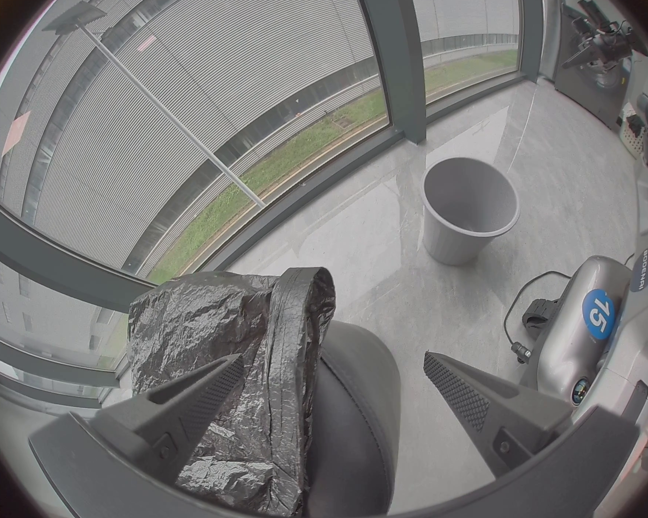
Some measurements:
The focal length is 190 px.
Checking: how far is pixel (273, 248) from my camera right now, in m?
About 0.792 meters.
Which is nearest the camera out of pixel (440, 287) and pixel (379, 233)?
Pixel (440, 287).
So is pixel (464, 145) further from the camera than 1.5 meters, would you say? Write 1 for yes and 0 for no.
0
